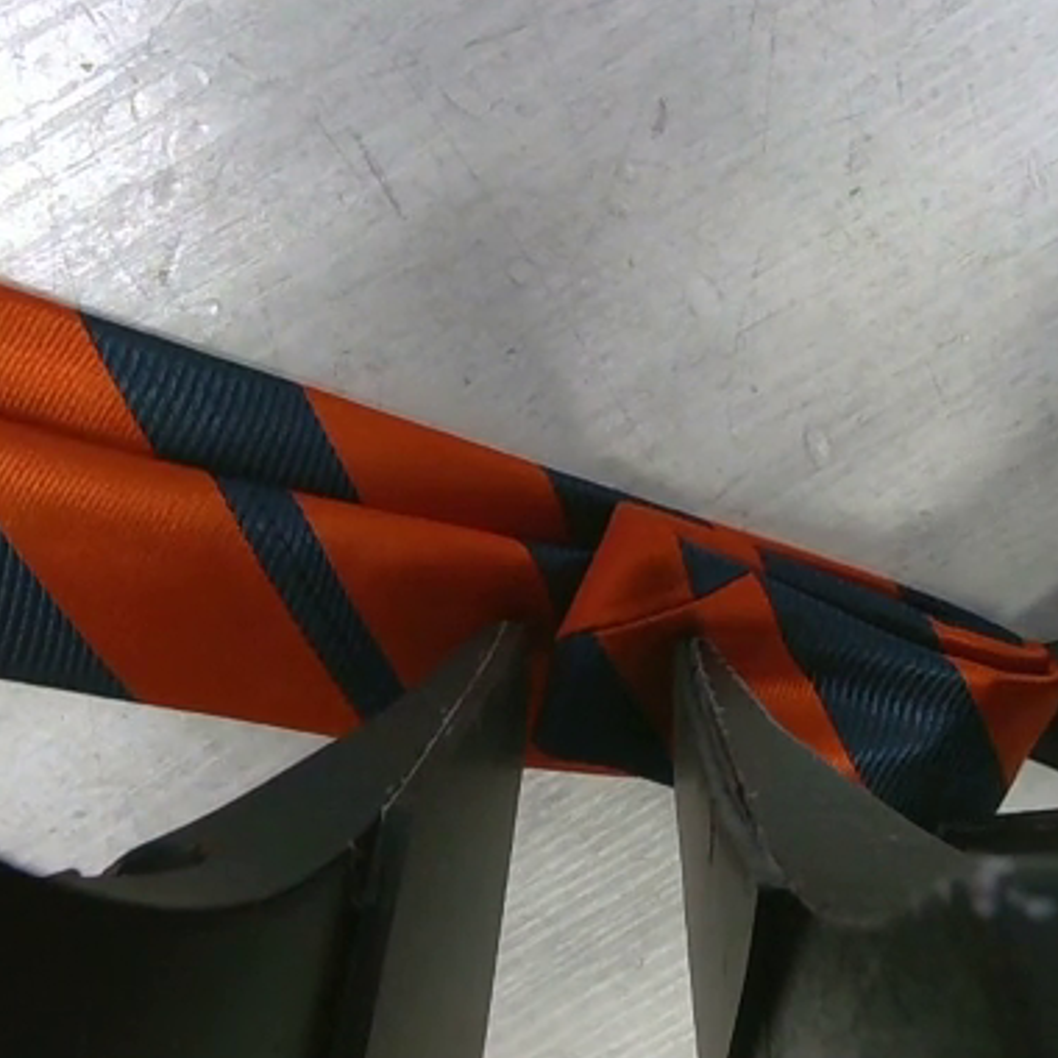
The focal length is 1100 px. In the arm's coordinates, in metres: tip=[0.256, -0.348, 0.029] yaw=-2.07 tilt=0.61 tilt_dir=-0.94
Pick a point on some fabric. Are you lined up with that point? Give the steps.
Fabric: at (9, 485)
Going straight down, the gripper lands at: (595, 659)
Gap right in the picture ≈ -0.068 m
Gap up in the picture ≈ 0.030 m
Picture right, in the arm's axes = (cos(yaw), sin(yaw)) = (cos(-2.07), sin(-2.07)) = (-0.479, -0.878)
Picture up, in the arm's axes = (-sin(yaw), cos(yaw)) = (0.878, -0.479)
Move = gap right · picture right + gap up · picture up = -0.068 · (-0.479, -0.878) + 0.030 · (0.878, -0.479) = (0.059, 0.045) m
Target = tip + move = (0.256, -0.348) + (0.059, 0.045) = (0.315, -0.303) m
Length of the move = √(0.059² + 0.045²) = 0.074 m
Lined up (within 0.02 m)? 0.074 ≥ 0.02, so no
